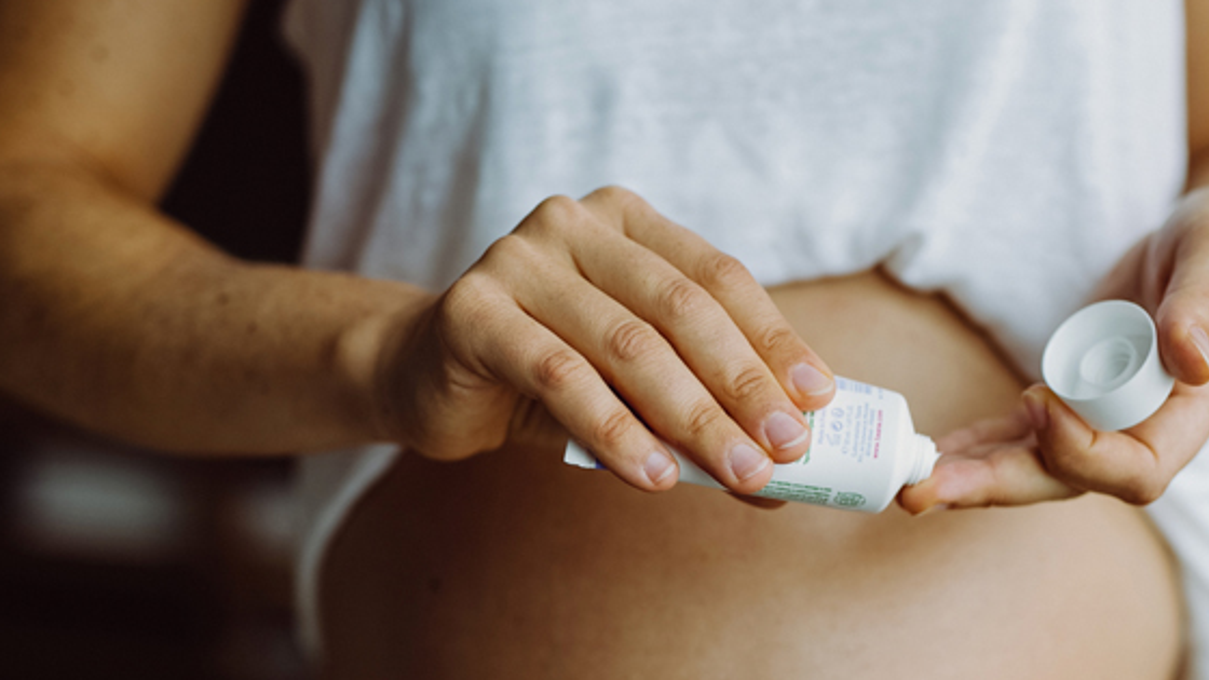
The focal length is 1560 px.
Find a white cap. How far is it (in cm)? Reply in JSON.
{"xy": [1108, 365], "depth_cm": 51.0}
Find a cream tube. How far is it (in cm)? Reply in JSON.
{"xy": [836, 452], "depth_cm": 48.3}
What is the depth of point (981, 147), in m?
0.59
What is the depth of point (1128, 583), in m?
0.65
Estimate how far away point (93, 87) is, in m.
0.61
